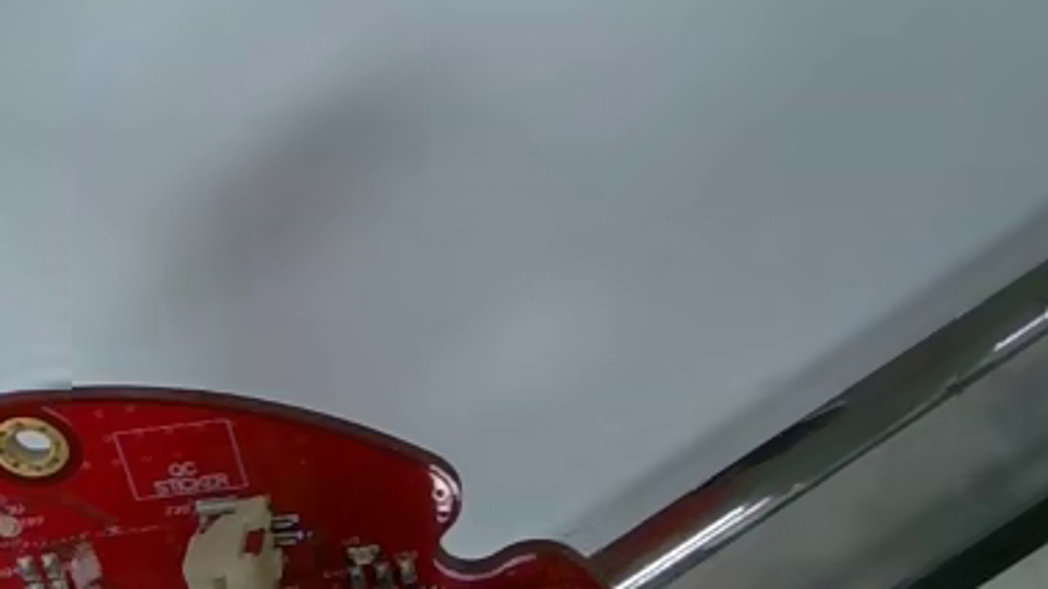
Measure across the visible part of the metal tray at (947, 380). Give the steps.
Actual size ≈ 3.7 cm
Opposite edges: (898, 361), (1023, 557)
Size in the image = sqrt((1023 - 898)^2 + (557 - 361)^2) = 232 px
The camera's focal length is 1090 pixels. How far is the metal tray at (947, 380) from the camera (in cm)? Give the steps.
Depth = focal length * actual size / size in the image = 1090 * 3.7 / 232 = 17.4 cm
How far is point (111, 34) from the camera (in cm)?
14.7
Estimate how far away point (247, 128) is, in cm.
15.5
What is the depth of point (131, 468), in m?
0.091
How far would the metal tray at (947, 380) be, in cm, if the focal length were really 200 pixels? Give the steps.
Depth = focal length * actual size / size in the image = 200 * 3.7 / 232 = 3.2 cm
